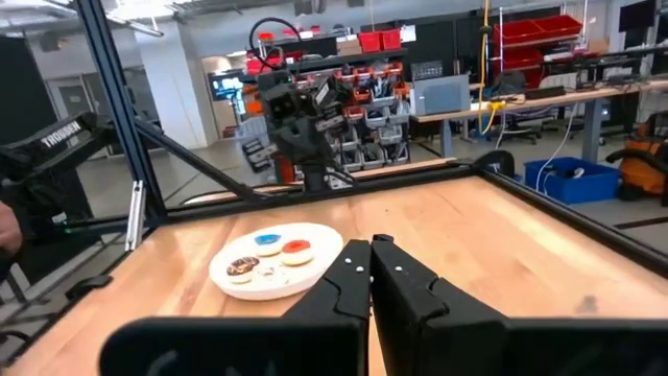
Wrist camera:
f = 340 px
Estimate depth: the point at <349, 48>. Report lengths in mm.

2242 millimeters

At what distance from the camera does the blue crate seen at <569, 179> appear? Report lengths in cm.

216.0 centimeters

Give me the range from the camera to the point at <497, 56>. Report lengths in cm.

336.8 centimeters

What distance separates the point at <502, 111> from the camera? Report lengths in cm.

210.7 centimeters

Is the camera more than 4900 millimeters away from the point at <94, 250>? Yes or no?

no

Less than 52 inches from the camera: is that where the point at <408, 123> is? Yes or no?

no

